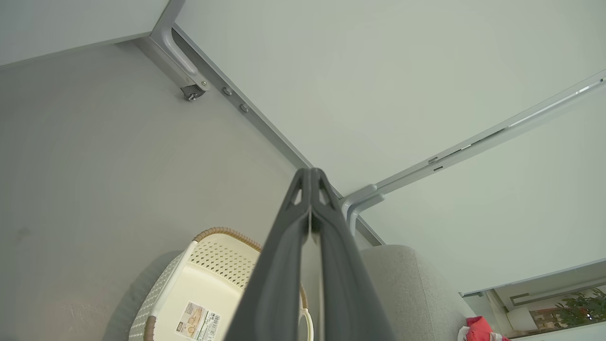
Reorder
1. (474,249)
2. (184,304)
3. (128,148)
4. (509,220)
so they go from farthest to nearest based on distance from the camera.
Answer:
1. (474,249)
2. (509,220)
3. (128,148)
4. (184,304)

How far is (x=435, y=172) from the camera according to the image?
2.982ft

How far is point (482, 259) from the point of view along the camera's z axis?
3.818ft

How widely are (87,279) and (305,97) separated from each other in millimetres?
715

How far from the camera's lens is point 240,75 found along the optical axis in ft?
2.611

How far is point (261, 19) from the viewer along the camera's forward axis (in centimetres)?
68.3

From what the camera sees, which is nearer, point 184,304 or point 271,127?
point 184,304

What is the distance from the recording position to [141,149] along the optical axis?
545 millimetres

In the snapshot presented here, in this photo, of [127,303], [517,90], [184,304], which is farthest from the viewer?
[517,90]

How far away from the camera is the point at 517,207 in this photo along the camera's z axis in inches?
37.16

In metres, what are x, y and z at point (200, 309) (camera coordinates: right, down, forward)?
(-0.215, 0.304, 0.470)

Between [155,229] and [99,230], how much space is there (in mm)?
99

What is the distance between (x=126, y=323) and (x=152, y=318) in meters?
0.161

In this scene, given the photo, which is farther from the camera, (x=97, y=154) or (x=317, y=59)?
(x=317, y=59)

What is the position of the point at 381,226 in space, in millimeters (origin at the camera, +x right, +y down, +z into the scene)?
(381, 313, 1130)

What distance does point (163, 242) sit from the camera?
1.604ft

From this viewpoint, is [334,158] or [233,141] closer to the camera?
[233,141]

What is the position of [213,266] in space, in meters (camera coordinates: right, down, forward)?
(-0.199, 0.230, 0.505)

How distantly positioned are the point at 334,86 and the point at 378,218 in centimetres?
66.5

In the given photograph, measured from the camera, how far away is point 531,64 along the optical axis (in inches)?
25.35

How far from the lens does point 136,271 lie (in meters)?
0.430

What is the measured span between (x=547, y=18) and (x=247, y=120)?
95.6 centimetres

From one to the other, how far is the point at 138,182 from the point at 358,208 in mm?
841
